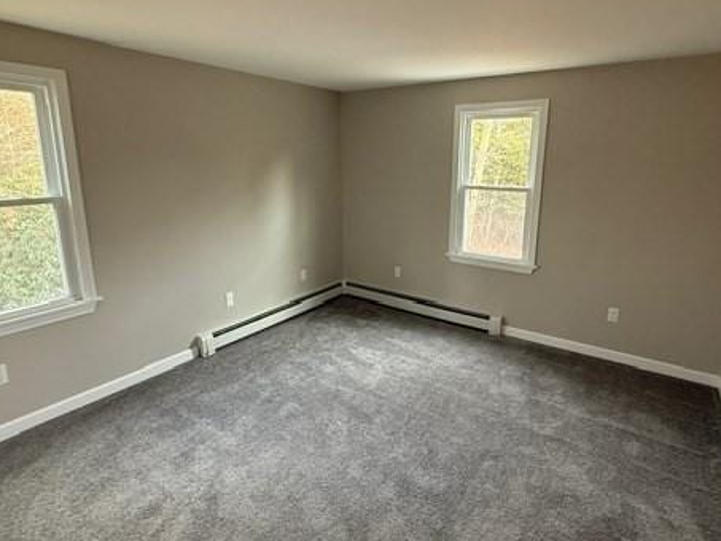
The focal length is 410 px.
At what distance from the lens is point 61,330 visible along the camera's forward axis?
2696mm

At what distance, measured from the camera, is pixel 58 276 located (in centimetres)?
267

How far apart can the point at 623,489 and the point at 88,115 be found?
3712 millimetres

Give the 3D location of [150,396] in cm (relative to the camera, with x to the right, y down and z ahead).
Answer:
(-143, 85, 295)

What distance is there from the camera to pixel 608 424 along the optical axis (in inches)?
100

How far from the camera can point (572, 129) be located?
10.1ft

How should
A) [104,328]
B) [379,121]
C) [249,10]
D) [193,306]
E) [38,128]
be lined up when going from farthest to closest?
1. [379,121]
2. [193,306]
3. [104,328]
4. [38,128]
5. [249,10]

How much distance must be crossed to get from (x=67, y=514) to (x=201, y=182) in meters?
2.22

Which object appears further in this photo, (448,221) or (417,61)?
(448,221)

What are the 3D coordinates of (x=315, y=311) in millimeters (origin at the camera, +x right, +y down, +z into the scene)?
(-467, 413, 4484)

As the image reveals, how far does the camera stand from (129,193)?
9.37ft

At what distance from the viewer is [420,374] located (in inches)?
125

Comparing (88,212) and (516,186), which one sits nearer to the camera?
(88,212)

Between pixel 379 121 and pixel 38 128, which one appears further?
pixel 379 121

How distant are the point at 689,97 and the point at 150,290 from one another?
4048 mm

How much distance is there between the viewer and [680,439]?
2.39 meters

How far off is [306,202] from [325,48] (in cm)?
193

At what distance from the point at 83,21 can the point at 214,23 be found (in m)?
0.70

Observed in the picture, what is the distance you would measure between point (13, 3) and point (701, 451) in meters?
4.24

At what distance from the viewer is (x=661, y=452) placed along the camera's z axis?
7.54 ft

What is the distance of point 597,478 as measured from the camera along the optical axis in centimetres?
215

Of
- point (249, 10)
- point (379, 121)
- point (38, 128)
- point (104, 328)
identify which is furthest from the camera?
point (379, 121)

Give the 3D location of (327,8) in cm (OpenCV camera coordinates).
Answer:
(-15, -123, 181)
